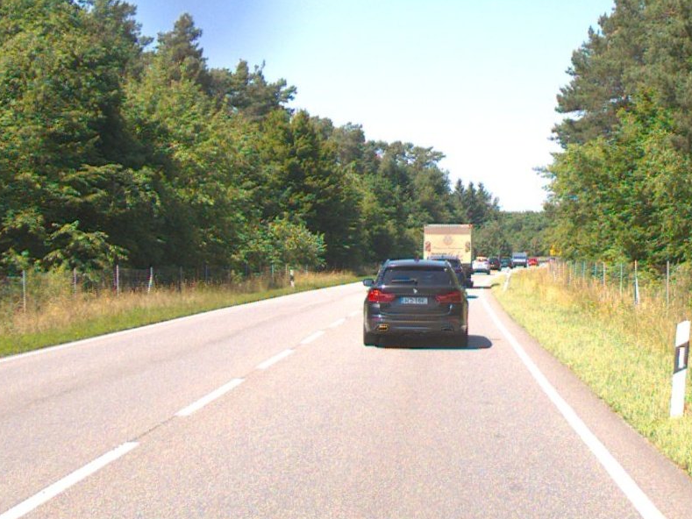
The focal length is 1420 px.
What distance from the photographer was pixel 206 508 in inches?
346

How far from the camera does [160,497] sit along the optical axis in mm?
9179

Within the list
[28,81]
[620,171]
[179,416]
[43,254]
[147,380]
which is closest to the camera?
[179,416]

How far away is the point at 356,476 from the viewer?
33.1 feet

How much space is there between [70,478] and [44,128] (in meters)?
43.6

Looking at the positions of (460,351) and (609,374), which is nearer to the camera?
(609,374)

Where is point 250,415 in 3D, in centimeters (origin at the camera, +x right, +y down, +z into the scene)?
(-93, 145, 1391)

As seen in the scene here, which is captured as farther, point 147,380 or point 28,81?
point 28,81

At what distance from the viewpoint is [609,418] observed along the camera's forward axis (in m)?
13.7

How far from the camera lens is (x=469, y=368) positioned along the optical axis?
2006 cm

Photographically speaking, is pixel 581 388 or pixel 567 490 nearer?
pixel 567 490

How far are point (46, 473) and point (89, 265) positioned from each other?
41.2m

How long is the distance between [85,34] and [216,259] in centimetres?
1599

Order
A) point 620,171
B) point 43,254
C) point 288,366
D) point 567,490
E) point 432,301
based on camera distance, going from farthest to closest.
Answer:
point 620,171 → point 43,254 → point 432,301 → point 288,366 → point 567,490

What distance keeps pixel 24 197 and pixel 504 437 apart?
40807mm

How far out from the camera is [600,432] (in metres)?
12.6

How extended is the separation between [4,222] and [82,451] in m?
41.3

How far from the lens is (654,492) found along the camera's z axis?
936 cm

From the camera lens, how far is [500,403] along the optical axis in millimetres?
15155

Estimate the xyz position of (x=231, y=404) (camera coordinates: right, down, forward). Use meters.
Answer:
(-1.19, 1.45, 14.96)

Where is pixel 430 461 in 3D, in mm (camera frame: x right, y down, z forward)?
(647, 1480, 10857)

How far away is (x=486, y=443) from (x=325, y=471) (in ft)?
6.94

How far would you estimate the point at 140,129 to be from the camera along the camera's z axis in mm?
59978
